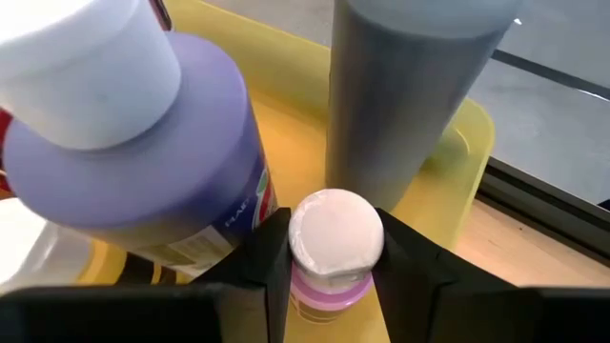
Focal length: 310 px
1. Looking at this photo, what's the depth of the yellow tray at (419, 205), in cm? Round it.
19 cm
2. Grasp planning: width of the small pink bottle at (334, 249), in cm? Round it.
2 cm
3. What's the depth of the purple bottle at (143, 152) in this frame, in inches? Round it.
2 in
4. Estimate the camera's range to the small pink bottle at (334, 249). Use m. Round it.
0.08 m
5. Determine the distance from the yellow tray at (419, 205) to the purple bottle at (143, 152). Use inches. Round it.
7 in
